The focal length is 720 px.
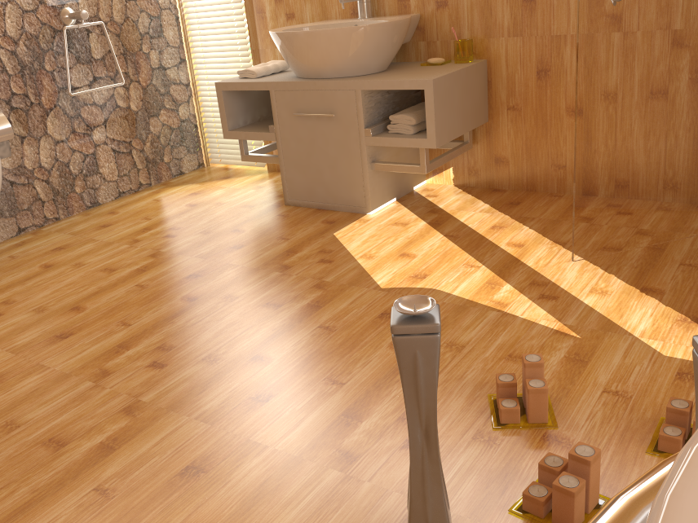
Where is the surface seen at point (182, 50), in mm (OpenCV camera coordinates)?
(-926, -1175, 3999)

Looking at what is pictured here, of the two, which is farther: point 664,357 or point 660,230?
point 660,230

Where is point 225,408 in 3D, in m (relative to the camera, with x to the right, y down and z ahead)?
(-0.31, 0.37, 1.80)

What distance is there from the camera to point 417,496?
1.25m

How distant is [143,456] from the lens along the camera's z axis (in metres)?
1.64

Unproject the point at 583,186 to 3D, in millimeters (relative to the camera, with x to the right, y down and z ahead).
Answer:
(736, -234, 2302)

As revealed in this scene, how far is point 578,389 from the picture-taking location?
68.3 inches

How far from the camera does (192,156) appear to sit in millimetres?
4168

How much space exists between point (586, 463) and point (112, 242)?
2.37 metres

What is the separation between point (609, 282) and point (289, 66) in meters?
1.69

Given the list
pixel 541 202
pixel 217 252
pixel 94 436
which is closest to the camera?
pixel 94 436

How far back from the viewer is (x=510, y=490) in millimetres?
1427

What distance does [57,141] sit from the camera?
3.43 metres

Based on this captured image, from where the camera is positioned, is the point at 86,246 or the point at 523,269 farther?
the point at 86,246

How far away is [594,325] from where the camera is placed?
2024 mm

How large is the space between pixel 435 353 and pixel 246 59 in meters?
3.06

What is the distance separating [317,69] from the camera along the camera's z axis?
305 centimetres

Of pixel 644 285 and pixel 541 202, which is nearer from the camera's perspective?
pixel 644 285

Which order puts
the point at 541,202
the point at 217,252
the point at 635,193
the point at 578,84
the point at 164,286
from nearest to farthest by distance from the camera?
1. the point at 578,84
2. the point at 635,193
3. the point at 164,286
4. the point at 217,252
5. the point at 541,202

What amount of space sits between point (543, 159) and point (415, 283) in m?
1.08

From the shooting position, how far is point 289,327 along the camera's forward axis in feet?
7.19

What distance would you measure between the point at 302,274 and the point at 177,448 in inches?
40.3

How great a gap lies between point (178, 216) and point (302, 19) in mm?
1145
